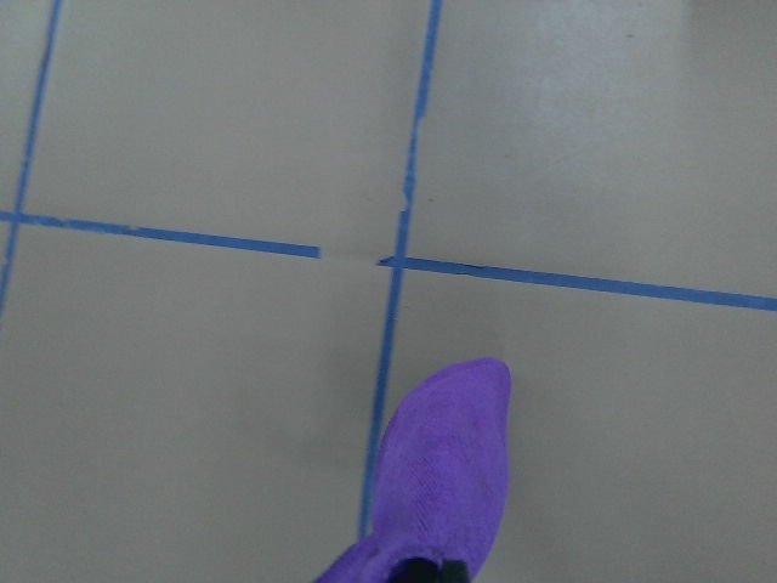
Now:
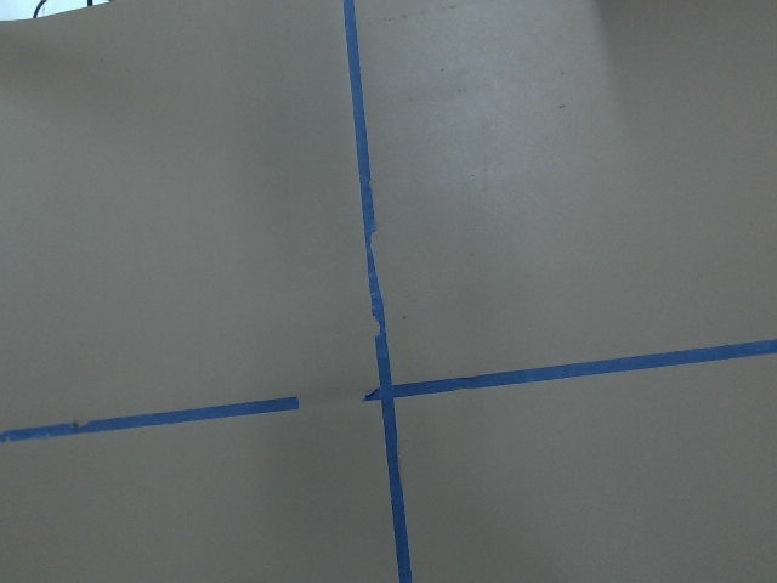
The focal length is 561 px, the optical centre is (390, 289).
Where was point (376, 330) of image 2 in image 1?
[403, 206]
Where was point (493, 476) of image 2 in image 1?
[473, 354]
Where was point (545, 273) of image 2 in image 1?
[570, 189]
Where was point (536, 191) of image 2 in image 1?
[583, 111]
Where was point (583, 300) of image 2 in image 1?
[598, 220]
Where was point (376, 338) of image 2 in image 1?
[402, 212]
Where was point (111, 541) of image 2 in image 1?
[137, 331]
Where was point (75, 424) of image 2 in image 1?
[127, 228]
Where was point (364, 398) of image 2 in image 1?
[379, 263]
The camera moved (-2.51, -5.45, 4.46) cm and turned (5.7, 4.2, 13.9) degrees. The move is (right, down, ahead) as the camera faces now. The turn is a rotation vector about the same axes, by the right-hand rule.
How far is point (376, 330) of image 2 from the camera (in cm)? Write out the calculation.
Match in image 1: (403, 206)
Lens distortion: small
Corrected for the turn = (403, 206) rotated by (-5.7, -4.2, -13.9) degrees = (349, 266)
Disparity in y = 266 − 330 = -64 px
Pixels from centre = 266 − 289 = -23 px
Depth = (focal length × move down − pixels from centre × move ahead) / disparity = (561 × (-5.45) − (-23) × 4.46) / (-64) = (-3057.45 − (-102.58)) / (-64) = -2954.87 / (-64) = 46.2 cm
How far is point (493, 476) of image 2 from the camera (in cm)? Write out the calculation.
Match in image 1: (473, 354)
Lens distortion: small
Corrected for the turn = (473, 354) rotated by (-5.7, -4.2, -13.9) degrees = (453, 393)
Disparity in y = 393 − 476 = -83 px
Pixels from centre = 393 − 289 = 104 px
Depth = (focal length × move down − pixels from centre × move ahead) / disparity = (561 × (-5.45) − 104 × 4.46) / (-83) = (-3057.45 − 463.84) / (-83) = -3521.29 / (-83) = 42.4 cm
